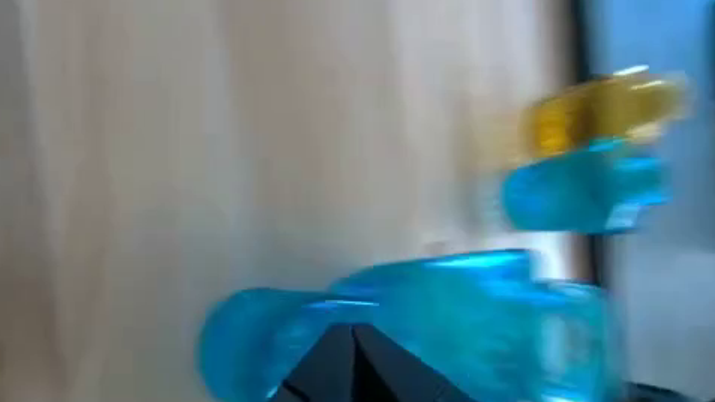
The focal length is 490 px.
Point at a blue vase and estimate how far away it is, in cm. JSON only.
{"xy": [582, 192], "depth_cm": 33.6}
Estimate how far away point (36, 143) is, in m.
0.21
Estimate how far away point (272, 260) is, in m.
0.28
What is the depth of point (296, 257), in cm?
28.7
